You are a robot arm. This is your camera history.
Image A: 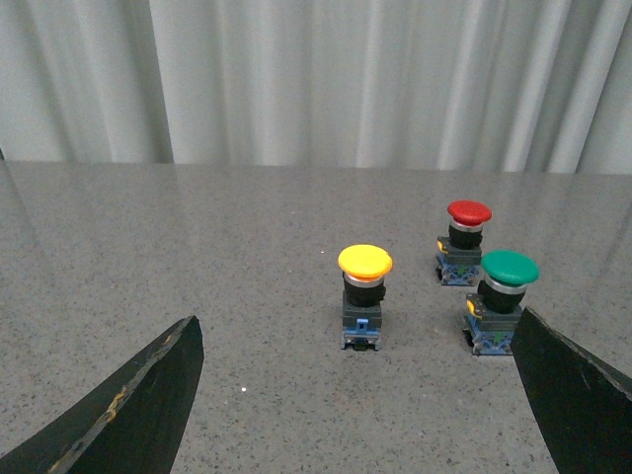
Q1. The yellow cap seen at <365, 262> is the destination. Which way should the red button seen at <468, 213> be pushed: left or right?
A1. Left

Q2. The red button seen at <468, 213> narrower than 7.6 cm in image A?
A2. Yep

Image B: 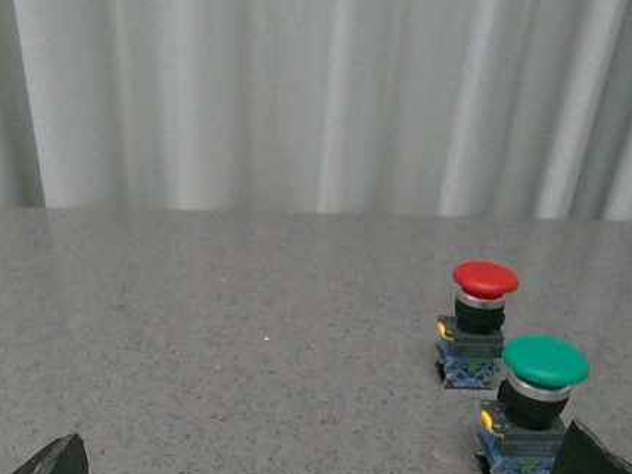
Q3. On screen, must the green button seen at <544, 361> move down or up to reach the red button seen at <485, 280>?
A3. Up

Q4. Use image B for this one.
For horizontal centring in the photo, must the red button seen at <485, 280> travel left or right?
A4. Left

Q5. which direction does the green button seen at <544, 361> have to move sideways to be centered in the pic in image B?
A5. Left

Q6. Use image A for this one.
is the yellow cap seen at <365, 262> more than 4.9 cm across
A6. Nope

